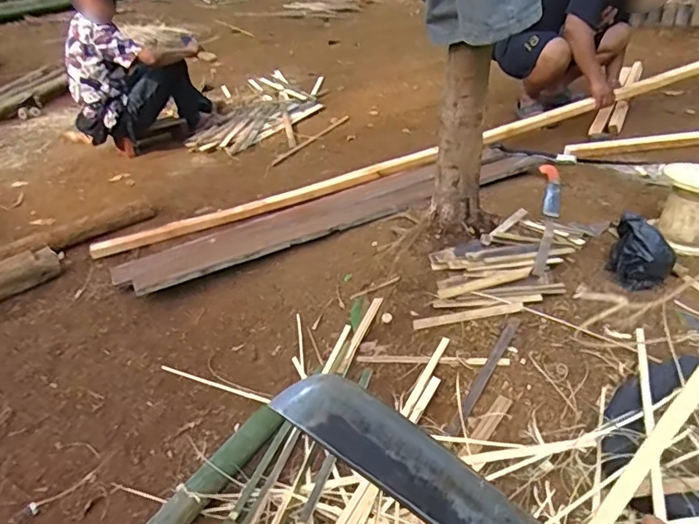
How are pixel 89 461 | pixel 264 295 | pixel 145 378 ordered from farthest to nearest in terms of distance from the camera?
pixel 264 295, pixel 145 378, pixel 89 461

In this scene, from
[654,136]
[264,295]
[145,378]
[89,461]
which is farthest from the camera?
[654,136]

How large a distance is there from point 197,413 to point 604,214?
1.35 metres

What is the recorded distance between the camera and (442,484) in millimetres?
249

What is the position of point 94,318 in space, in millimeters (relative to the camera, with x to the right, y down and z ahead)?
(-717, 159, 1458)

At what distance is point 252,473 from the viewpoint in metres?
0.98

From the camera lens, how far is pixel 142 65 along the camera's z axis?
2.28 meters

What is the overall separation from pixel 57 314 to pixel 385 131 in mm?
1727

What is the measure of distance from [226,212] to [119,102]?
2.943ft

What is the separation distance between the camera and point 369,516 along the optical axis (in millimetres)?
880

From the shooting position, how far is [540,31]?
2303mm

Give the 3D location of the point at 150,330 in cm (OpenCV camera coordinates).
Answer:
(-53.7, 18.6, 140.0)

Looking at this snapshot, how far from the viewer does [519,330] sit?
1.15 m

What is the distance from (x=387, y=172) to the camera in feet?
6.63

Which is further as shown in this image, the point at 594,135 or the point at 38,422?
the point at 594,135

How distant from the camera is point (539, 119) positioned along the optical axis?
7.520ft

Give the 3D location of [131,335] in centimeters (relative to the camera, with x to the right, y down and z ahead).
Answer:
(-58.1, 19.7, 138.3)

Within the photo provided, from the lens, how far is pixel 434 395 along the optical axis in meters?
1.07

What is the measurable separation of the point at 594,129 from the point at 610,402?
5.617 ft

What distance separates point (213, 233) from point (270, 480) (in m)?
1.02

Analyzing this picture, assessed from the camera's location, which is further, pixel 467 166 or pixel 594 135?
pixel 594 135

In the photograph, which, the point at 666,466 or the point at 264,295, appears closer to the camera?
the point at 666,466

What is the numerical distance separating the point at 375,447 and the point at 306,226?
1.42 meters
